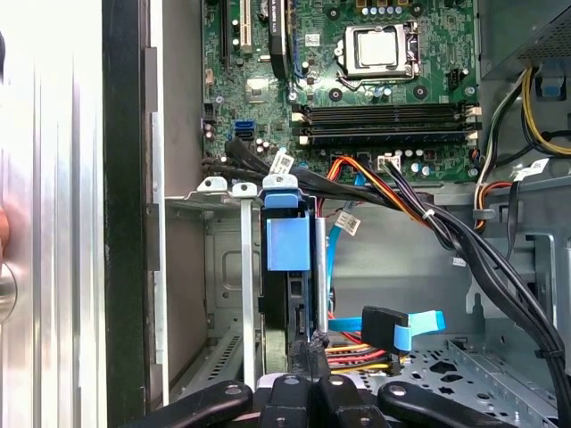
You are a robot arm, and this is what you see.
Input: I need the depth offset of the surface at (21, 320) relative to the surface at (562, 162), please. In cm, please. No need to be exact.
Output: 6 centimeters
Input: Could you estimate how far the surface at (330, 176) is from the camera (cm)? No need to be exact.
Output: 27 centimeters
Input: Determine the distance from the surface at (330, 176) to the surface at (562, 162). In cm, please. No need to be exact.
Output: 19 centimeters
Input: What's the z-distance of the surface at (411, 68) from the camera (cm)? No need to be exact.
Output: 31 centimeters
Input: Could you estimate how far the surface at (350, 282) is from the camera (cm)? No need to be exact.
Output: 33 centimeters
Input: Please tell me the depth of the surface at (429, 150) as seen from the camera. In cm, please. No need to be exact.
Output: 30 centimeters
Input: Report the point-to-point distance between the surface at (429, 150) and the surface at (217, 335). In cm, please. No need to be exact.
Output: 25 centimeters
